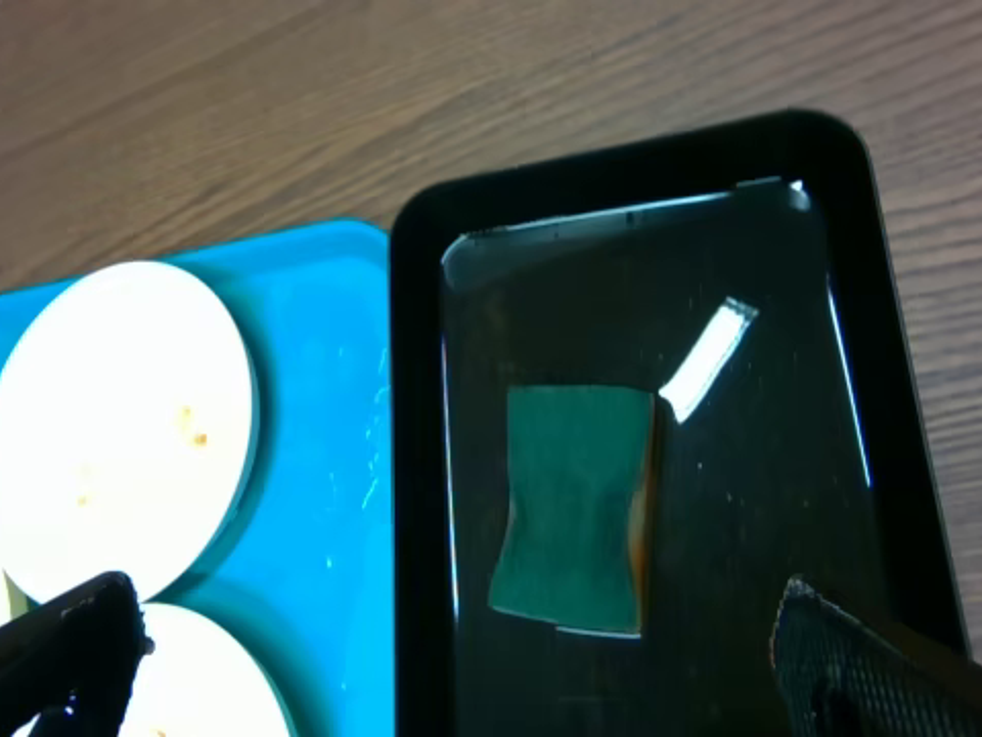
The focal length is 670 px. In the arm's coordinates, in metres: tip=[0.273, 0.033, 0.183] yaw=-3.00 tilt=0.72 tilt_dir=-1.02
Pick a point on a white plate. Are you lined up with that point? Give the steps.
White plate: at (121, 410)
Going straight down, the gripper lands at: (600, 553)
Offset right in the image ≈ -0.266 m
Offset up in the image ≈ 0.069 m
Image right, in the arm's axes = (cos(yaw), sin(yaw)) = (cos(-3.00), sin(-3.00)) = (-0.990, -0.141)
Image up, in the arm's axes = (-sin(yaw), cos(yaw)) = (0.141, -0.990)
Move = offset right × image right + offset up × image up = -0.266 × (-0.990, -0.141) + 0.069 × (0.141, -0.990) = (0.273, -0.031) m
Goal = tip + move = (0.273, 0.033) + (0.273, -0.031) = (0.546, 0.002) m
Length of the move = √(0.273² + (-0.031)²) = 0.275 m
Lined up (within 0.02 m)? 0.275 ≥ 0.02, so no
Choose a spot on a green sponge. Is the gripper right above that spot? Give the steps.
Green sponge: at (571, 572)
Going straight down, the gripper lands at: (600, 553)
Offset right in the image ≈ -0.011 m
Offset up in the image ≈ -0.007 m
Image right, in the arm's axes = (cos(yaw), sin(yaw)) = (cos(-3.00), sin(-3.00)) = (-0.990, -0.141)
Image up, in the arm's axes = (-sin(yaw), cos(yaw)) = (0.141, -0.990)
Move = offset right × image right + offset up × image up = -0.011 × (-0.990, -0.141) + (-0.007) × (0.141, -0.990) = (0.010, 0.008) m
Goal = tip + move = (0.273, 0.033) + (0.010, 0.008) = (0.283, 0.041) m
Length of the move = √(0.010² + 0.008²) = 0.013 m
Lined up (within 0.02 m)? 0.013 < 0.02, so yes
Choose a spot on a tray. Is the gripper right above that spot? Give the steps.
Tray: at (289, 580)
Going straight down, the gripper lands at: (600, 553)
Offset right in the image ≈ -0.152 m
Offset up in the image ≈ -0.018 m
Image right, in the arm's axes = (cos(yaw), sin(yaw)) = (cos(-3.00), sin(-3.00)) = (-0.990, -0.141)
Image up, in the arm's axes = (-sin(yaw), cos(yaw)) = (0.141, -0.990)
Move = offset right × image right + offset up × image up = -0.152 × (-0.990, -0.141) + (-0.018) × (0.141, -0.990) = (0.148, 0.039) m
Goal = tip + move = (0.273, 0.033) + (0.148, 0.039) = (0.421, 0.072) m
Length of the move = √(0.148² + 0.039²) = 0.153 m
Lined up (within 0.02 m)? 0.153 ≥ 0.02, so no
